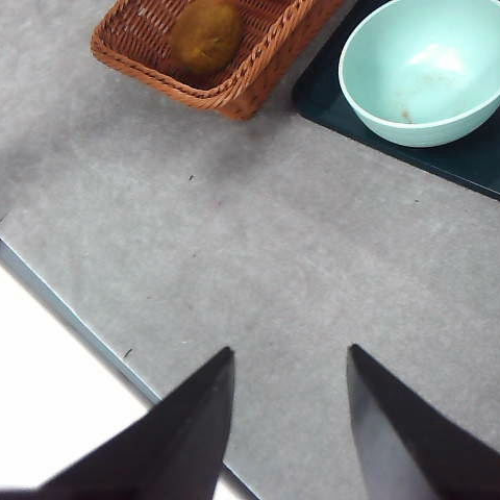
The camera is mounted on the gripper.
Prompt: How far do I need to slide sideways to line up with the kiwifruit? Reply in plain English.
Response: Best guess: 6.9 centimetres left.

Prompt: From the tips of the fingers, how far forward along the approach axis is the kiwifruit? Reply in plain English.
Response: That'd be 34.7 centimetres.

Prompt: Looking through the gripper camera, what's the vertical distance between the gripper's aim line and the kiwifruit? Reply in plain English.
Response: Just 9.7 centimetres up.

